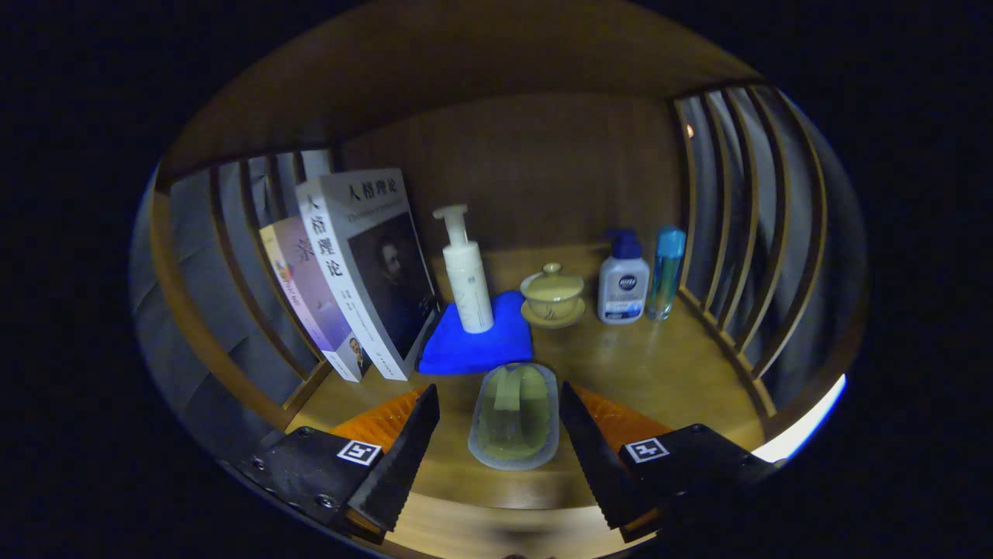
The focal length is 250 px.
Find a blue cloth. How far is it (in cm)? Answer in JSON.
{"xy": [460, 352], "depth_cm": 27.3}
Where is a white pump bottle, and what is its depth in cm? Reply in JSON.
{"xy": [463, 262], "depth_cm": 27.3}
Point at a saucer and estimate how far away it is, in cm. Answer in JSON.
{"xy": [529, 315], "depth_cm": 32.7}
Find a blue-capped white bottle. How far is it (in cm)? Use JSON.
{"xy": [625, 270], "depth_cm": 26.4}
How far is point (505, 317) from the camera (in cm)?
33.3
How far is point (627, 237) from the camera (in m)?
0.253
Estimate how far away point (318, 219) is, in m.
0.166
